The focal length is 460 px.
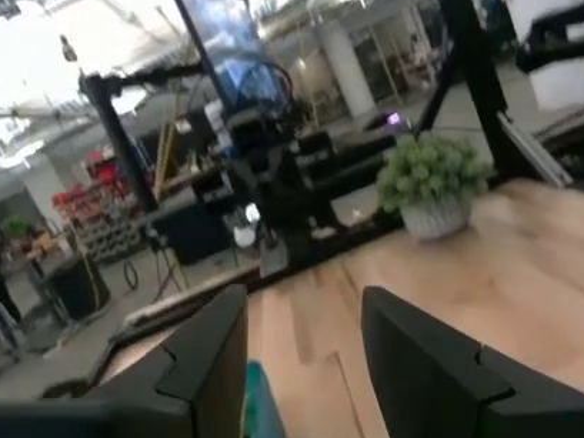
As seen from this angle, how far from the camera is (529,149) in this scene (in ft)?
2.099

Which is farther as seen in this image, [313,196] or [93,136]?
[93,136]

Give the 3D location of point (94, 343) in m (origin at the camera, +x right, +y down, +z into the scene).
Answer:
(-1.221, 0.770, 2.776)

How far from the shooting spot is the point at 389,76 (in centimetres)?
406.2

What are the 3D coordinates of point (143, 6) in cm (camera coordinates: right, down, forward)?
(-120.1, -171.7, 367.1)

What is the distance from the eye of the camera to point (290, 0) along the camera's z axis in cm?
388.6

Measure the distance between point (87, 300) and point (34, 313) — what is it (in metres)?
0.560

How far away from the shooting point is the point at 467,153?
0.540m

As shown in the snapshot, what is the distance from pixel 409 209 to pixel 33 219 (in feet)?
13.300

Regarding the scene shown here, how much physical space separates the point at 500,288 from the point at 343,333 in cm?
13.2

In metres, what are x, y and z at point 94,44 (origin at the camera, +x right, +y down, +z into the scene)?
(-1.615, -1.426, 3.695)

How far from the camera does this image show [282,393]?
14.50 inches

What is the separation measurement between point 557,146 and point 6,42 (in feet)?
12.870

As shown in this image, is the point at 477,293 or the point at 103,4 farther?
the point at 103,4

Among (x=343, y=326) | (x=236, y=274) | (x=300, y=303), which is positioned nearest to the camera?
(x=343, y=326)

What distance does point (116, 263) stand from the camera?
3.737 m

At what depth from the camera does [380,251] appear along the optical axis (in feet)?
1.684

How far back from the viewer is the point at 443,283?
41.1 cm

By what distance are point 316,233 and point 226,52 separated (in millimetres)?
265

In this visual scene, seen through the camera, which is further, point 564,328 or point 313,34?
point 313,34

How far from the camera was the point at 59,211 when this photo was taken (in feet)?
12.138

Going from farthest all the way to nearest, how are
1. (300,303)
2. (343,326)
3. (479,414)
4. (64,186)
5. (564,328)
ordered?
(64,186) > (300,303) > (343,326) > (564,328) > (479,414)

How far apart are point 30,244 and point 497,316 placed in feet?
13.072
